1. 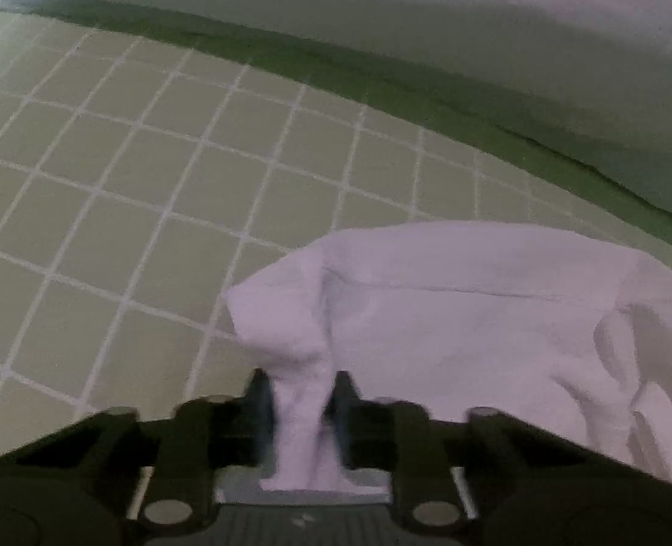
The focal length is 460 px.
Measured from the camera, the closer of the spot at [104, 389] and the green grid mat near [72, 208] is the spot at [104, 389].
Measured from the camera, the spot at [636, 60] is 19.2 centimetres away.
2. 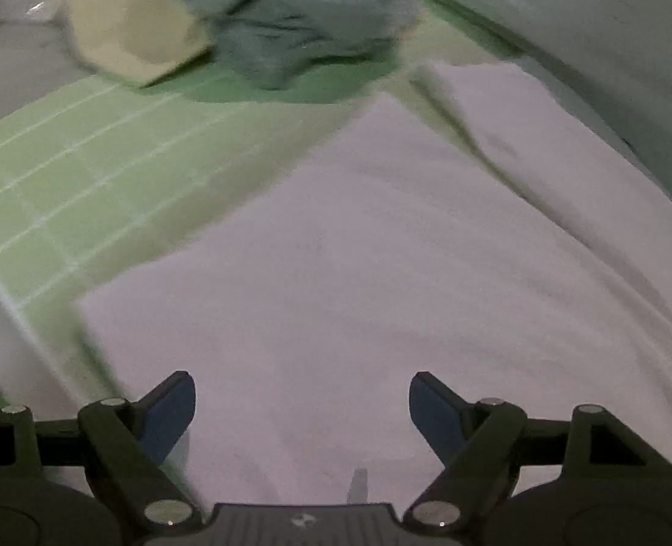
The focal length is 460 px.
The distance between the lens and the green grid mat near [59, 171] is 23.7 centimetres.
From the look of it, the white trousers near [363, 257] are 27.3 centimetres from the camera.
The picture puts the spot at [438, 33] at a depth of 49.3 centimetres.
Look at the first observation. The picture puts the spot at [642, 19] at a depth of 17.0 centimetres.
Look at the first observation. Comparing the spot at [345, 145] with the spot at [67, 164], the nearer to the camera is the spot at [67, 164].
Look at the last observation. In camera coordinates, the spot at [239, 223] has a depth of 25.7 centimetres.
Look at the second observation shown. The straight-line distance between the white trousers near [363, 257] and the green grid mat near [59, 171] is 19.3 centimetres.
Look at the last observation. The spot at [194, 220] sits 24.9 centimetres from the camera.
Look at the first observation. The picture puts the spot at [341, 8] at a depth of 21.6 centimetres.
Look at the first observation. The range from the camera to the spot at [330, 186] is 23.1 centimetres.
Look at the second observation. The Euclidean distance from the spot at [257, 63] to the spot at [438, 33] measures 30.0 centimetres.
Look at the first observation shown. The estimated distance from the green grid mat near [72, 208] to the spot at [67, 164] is 2.8 centimetres.
